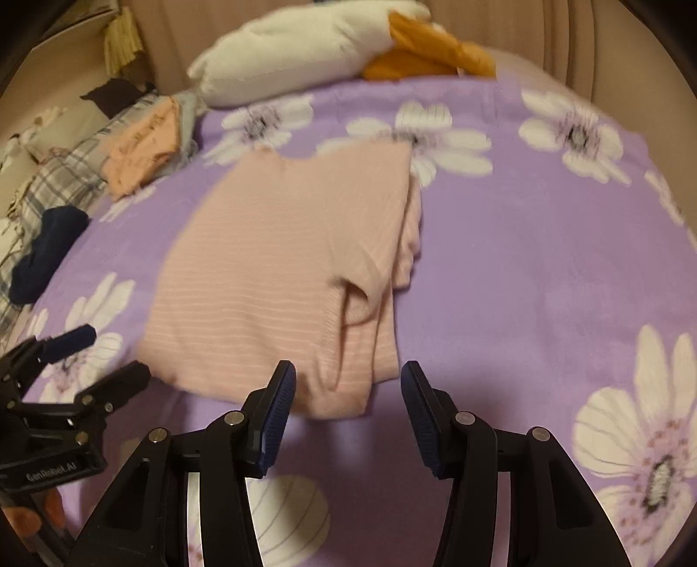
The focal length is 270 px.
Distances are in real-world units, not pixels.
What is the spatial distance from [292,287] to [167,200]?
36.3 cm

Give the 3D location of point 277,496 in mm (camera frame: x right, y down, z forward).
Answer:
(-36, 101, 108)

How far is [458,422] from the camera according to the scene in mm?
72

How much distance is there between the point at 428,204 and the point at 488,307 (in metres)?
0.116

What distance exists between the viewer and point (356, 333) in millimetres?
139

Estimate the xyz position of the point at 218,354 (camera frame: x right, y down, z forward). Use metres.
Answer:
(-0.079, 0.034, 0.148)

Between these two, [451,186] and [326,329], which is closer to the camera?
[326,329]

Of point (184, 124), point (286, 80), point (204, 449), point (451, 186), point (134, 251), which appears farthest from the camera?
point (184, 124)

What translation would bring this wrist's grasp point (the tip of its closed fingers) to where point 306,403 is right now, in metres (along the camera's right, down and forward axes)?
(-0.023, 0.017, 0.001)

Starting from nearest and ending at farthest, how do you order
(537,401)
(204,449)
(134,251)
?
(204,449) < (537,401) < (134,251)

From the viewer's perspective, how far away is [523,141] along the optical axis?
0.937ft

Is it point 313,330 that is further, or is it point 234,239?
point 234,239

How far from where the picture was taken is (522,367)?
0.123 metres

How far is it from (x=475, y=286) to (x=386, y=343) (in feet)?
0.240

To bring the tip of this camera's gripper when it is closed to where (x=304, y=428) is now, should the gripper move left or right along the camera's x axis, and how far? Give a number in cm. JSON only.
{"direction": "left", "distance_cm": 2.4}

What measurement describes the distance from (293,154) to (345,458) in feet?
1.179

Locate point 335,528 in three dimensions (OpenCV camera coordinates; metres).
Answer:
(-0.006, 0.110, 0.095)

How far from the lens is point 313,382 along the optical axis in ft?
0.435

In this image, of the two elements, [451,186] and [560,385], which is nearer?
[560,385]

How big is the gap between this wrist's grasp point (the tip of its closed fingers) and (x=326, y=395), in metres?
0.017

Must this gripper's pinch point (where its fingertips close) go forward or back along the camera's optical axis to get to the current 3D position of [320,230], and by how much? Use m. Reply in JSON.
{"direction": "forward", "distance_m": 0.041}

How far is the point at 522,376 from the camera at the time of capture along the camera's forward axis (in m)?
0.120

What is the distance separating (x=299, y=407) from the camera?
0.428 ft

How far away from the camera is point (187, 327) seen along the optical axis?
0.525 feet

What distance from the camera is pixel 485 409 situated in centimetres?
11.6

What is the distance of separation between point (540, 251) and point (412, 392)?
0.167 m

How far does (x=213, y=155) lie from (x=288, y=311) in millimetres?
454
